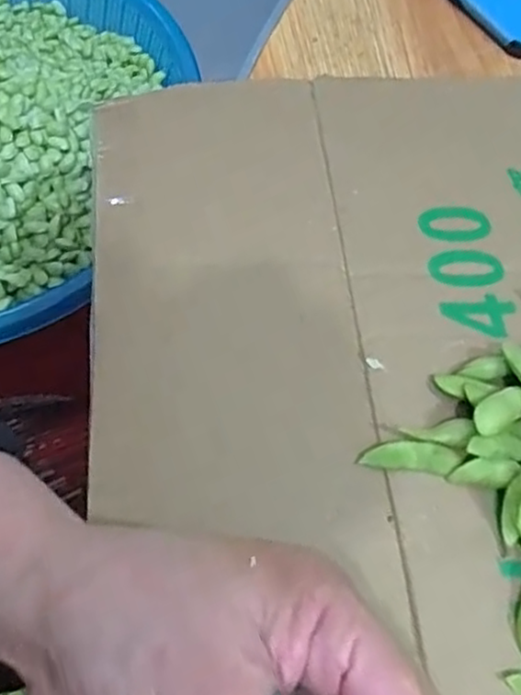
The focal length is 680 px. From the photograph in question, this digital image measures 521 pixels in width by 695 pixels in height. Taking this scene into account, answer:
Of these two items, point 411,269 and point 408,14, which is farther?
point 408,14

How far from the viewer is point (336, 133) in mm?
342

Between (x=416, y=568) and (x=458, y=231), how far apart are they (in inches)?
5.96

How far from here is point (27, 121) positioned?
0.435m

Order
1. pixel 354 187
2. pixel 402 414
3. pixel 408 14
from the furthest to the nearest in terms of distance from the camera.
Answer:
1. pixel 408 14
2. pixel 354 187
3. pixel 402 414

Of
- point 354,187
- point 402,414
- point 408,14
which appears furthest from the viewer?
point 408,14

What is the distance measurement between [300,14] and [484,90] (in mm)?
113

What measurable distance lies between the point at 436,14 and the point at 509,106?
81mm

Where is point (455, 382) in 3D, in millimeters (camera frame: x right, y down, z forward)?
(79, 11, 301)

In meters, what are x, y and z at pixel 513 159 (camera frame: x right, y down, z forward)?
(0.128, -0.099, 0.353)

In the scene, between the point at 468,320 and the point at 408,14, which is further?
the point at 408,14

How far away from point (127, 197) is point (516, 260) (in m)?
0.187

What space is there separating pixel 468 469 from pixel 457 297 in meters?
0.077

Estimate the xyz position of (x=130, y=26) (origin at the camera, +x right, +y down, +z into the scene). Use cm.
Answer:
(-11.8, -29.4, 57.2)

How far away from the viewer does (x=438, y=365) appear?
31.0 cm

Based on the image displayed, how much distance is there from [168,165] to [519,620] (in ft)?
0.758

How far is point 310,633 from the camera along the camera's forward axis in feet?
0.647

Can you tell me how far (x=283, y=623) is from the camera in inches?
7.73

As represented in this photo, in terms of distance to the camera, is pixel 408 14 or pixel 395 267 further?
pixel 408 14

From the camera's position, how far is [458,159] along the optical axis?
0.349 metres

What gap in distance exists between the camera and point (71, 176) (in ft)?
1.471

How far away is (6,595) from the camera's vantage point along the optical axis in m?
0.198

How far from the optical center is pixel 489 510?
28.9 centimetres
